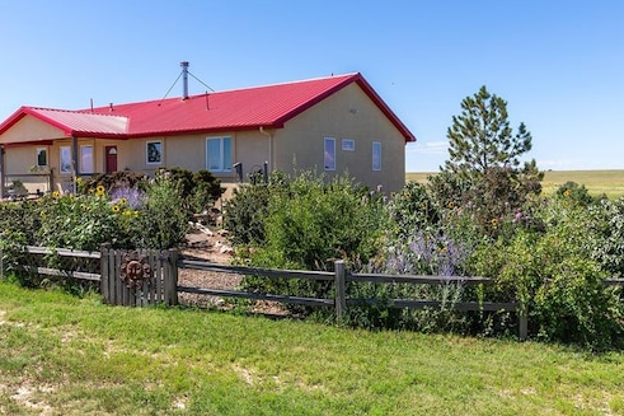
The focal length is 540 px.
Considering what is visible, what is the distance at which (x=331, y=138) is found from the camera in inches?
857

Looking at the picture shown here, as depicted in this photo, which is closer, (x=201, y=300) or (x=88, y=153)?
(x=201, y=300)

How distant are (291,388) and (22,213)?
792 cm

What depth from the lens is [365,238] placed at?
8638mm

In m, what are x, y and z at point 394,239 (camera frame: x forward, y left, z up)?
(8.87, -1.33, -0.51)

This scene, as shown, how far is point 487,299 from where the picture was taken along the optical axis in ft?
24.4

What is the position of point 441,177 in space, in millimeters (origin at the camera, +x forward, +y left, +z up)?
(13951, -3285, 781)

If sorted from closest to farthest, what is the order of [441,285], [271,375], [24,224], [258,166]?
[271,375]
[441,285]
[24,224]
[258,166]

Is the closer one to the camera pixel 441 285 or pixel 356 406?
pixel 356 406

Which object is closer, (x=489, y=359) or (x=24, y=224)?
(x=489, y=359)

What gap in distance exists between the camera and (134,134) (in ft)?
72.2

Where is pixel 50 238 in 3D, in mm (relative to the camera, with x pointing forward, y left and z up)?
(9685, 4839, -565)

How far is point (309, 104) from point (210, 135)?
3.99m

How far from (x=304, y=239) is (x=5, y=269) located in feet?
18.8

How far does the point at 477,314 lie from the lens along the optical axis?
7.49 m

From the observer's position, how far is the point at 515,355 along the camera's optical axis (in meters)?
6.47

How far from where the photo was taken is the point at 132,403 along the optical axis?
4804mm

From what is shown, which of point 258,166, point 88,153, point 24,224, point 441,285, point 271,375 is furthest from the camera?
point 88,153

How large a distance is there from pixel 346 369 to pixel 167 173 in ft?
40.7

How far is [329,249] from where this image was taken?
27.9 feet

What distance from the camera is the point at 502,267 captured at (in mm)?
7312

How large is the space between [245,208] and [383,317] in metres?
5.15

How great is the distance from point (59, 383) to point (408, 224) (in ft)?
21.8
